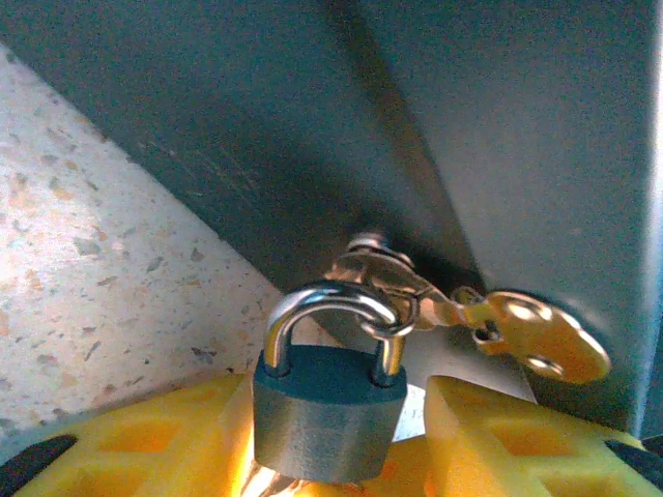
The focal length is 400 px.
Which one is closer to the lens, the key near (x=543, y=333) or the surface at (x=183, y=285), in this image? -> key near (x=543, y=333)
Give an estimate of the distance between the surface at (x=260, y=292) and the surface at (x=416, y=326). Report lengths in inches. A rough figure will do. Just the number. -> 2
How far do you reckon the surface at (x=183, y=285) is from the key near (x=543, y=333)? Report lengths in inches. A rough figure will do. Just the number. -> 3
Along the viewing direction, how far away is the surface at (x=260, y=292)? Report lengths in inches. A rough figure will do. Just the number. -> 4
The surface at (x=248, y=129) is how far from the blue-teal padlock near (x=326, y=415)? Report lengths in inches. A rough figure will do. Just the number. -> 2
